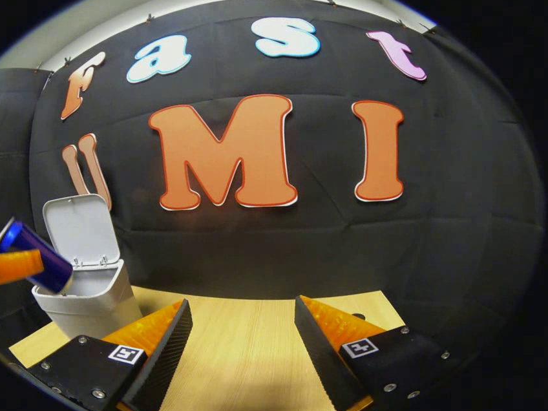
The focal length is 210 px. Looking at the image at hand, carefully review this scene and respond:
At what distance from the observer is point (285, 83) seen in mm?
469

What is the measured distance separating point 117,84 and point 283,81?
54.4 centimetres

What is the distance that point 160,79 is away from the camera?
460 mm

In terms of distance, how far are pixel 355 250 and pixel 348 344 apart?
56.5cm

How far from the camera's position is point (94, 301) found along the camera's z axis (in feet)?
0.766

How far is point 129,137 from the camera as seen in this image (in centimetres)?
48.8

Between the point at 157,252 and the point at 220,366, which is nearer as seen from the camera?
the point at 220,366

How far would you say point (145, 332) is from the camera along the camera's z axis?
82mm

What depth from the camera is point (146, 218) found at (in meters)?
0.564

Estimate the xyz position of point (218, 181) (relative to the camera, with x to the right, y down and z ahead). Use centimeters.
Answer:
(-14.6, -7.2, 53.4)

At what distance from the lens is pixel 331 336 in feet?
0.297

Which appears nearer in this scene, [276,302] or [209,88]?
[209,88]

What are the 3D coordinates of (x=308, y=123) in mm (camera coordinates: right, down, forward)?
(96, -236, 494)

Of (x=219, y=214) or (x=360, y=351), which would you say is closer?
(x=360, y=351)

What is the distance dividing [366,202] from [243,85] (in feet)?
1.610

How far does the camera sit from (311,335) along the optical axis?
10.3 centimetres

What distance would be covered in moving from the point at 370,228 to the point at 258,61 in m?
0.631

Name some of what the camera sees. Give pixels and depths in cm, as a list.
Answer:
- bin (92, 305): 22.8 cm
